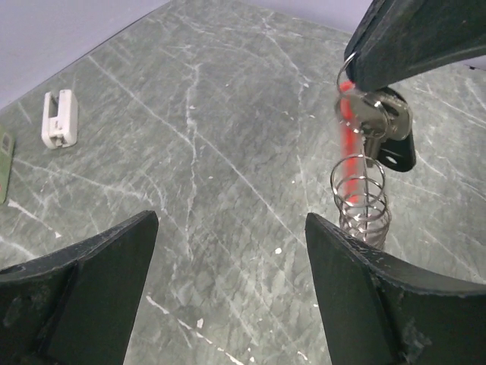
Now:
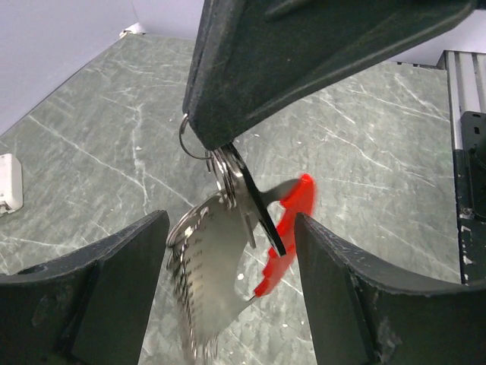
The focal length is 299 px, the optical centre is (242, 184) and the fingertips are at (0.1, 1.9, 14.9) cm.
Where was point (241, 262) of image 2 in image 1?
[281, 237]
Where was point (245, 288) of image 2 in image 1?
[281, 263]
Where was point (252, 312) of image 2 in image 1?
[285, 287]
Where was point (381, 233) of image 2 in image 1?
[425, 238]
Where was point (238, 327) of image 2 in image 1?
[270, 297]
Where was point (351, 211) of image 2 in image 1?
[398, 210]
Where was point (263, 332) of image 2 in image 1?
[294, 307]
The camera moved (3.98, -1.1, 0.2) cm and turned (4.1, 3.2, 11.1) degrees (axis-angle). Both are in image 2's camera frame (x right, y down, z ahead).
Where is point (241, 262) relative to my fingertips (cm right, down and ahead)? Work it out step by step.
Match in image 1: (281, 237)
Lens distortion: small
Corrected for the turn = (281, 237) rotated by (-4.1, -3.2, -11.1) degrees = (276, 252)
Parallax in x = 276 - 241 = 35 px
Pixels from centre = 276 - 242 = 34 px
Depth = (focal length * move right - pixels from centre * move ahead) / parallax = (299 * 3.98 - 34 * 0.2) / 35 = (1190.02 - 6.8) / 35 = 1183.22 / 35 = 33.8 cm
Right of the camera = (x - centre x) * depth / focal length = (241 - 242) * 33.8 / 299 = -0.1 cm
Down from the camera = (y - centre y) * depth / focal length = (262 - 184) * 33.8 / 299 = 8.8 cm
From the fingertips = (right, down, depth) - fingertips = (-0.1, 8.8, 33.8) - (0.1, 1.9, 14.9) = (-0.2, 6.9, 18.9) cm
If I closed now, would that point be between the fingertips? no
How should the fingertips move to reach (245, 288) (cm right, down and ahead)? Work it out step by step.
Match in image 1: (281, 263)
Lens distortion: small
Corrected for the turn = (281, 263) rotated by (-4.1, -3.2, -11.1) degrees = (282, 278)
Parallax in x = 282 - 245 = 37 px
Pixels from centre = 282 - 242 = 40 px
Depth = (focal length * move right - pixels from centre * move ahead) / parallax = (299 * 3.98 - 40 * 0.2) / 37 = (1190.02 - 8) / 37 = 1182.02 / 37 = 31.9 cm
Right of the camera = (x - centre x) * depth / focal length = (245 - 242) * 31.9 / 299 = 0.3 cm
Down from the camera = (y - centre y) * depth / focal length = (288 - 184) * 31.9 / 299 = 11.1 cm
From the fingertips = (right, down, depth) - fingertips = (0.3, 11.1, 31.9) - (0.1, 1.9, 14.9) = (0.2, 9.2, 17.0) cm
If I closed now, would that point be between the fingertips? no
